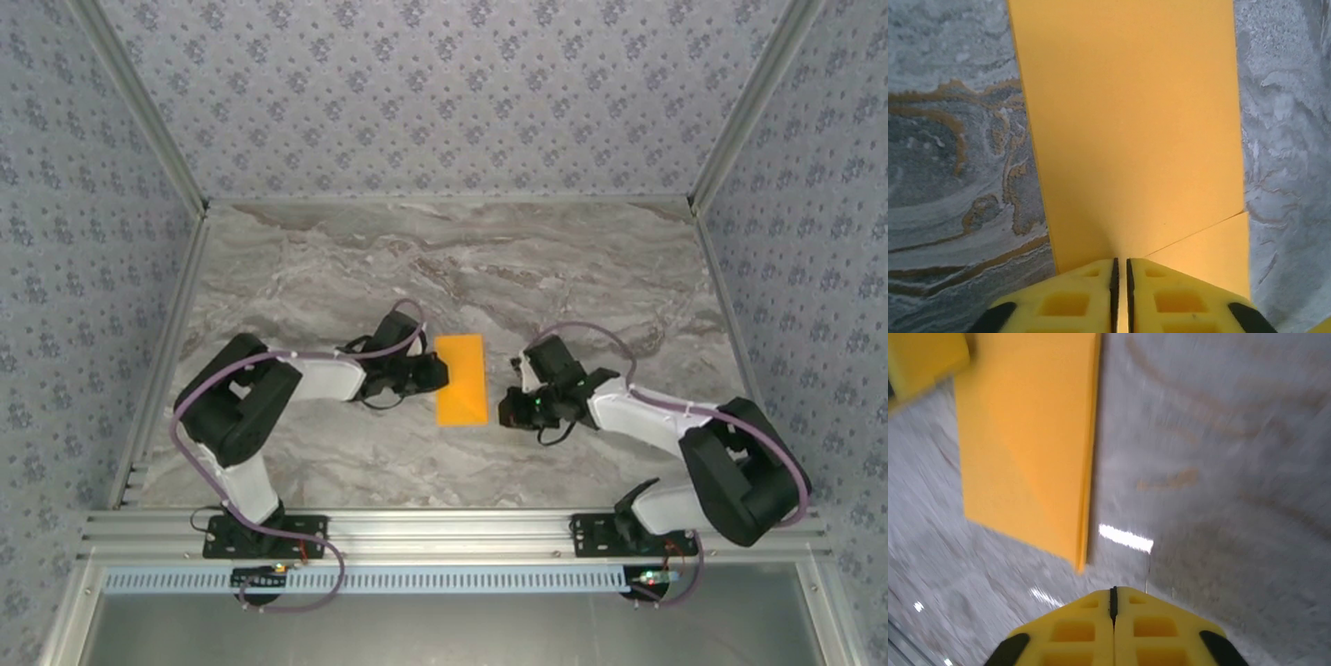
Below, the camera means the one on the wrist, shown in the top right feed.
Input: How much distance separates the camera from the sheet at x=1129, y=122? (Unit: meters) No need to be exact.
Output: 0.09
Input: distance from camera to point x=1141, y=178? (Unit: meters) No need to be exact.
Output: 0.10
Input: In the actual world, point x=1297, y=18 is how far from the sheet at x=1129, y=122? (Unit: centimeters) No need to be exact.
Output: 14
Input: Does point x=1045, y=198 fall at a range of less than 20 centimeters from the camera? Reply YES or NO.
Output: YES
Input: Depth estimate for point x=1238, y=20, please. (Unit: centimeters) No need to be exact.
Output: 13
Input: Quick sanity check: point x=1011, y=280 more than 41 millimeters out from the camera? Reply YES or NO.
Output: YES
